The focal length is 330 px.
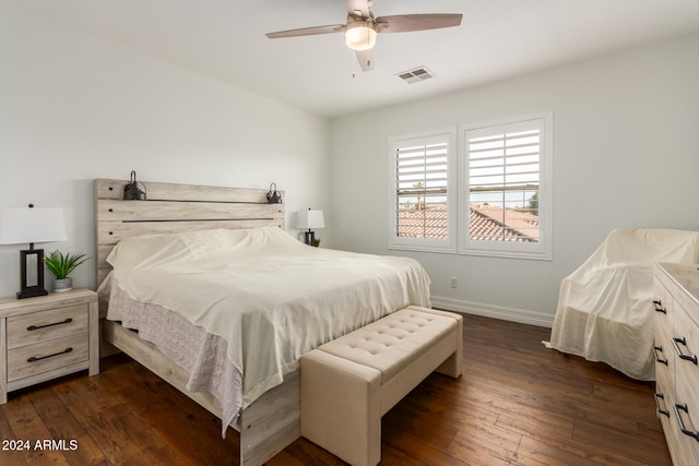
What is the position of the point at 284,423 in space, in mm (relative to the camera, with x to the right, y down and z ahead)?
(-333, 979, 1692)

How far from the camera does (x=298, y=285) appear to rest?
6.51ft

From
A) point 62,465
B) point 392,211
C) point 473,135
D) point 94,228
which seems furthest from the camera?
point 392,211

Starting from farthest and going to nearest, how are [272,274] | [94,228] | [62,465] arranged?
[94,228], [272,274], [62,465]

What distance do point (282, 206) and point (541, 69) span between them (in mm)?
3290

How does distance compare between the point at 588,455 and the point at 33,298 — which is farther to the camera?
the point at 33,298

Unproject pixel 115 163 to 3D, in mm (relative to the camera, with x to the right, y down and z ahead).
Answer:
(-2096, -625, 2955)

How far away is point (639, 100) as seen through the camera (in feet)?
9.78

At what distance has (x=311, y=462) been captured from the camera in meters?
1.61

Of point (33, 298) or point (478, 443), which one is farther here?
point (33, 298)

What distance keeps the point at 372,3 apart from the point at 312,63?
107 centimetres

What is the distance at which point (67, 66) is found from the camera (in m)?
2.66

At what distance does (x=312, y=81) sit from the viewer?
3699 mm

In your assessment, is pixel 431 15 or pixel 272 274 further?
pixel 272 274

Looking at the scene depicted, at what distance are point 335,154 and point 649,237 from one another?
3.86m

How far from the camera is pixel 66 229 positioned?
2648mm

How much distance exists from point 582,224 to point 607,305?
1.07 metres

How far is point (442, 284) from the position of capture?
4.20 m

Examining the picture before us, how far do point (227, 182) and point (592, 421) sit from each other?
12.5 feet

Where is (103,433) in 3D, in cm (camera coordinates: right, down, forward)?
(-134, 110, 180)

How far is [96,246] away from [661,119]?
500cm

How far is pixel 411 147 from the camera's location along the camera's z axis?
441 centimetres

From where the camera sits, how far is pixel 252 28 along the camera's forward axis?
2.67 m
